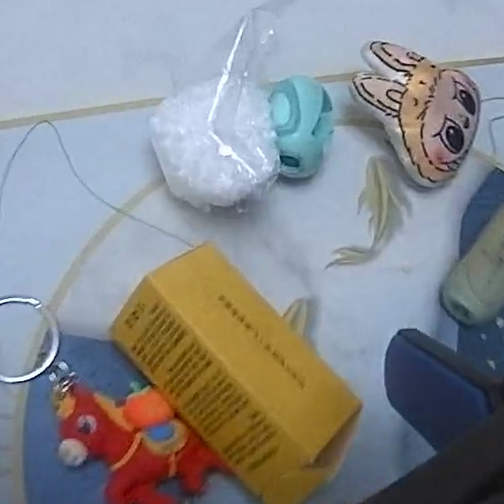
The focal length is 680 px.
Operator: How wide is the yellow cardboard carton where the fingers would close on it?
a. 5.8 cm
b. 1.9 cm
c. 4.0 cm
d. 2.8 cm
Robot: c. 4.0 cm
